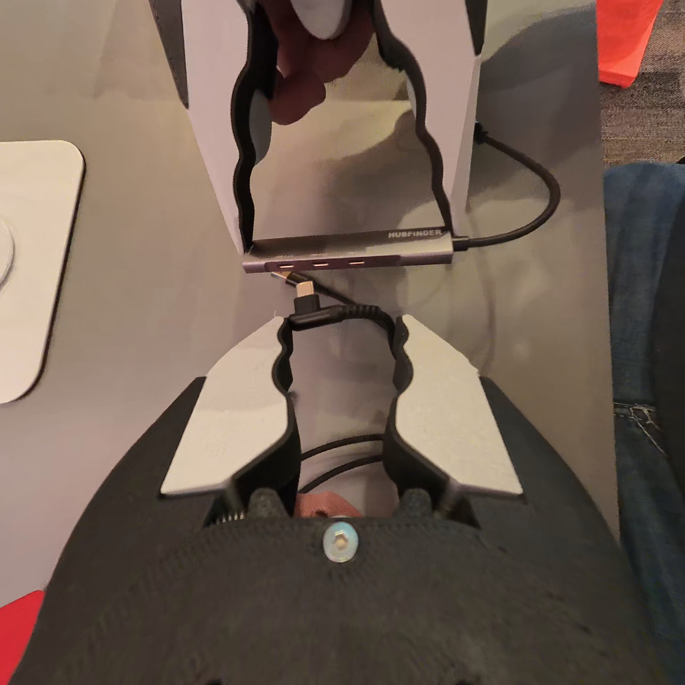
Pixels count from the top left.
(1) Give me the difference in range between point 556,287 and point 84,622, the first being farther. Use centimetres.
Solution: approximately 15.3 cm
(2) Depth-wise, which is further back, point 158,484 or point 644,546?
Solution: point 644,546
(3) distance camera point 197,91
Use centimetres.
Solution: approximately 11.4 cm
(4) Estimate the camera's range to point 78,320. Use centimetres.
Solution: approximately 22.7 cm
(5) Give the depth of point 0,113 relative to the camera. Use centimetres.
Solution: approximately 26.9 cm
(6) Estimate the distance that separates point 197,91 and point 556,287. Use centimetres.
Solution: approximately 22.9 cm
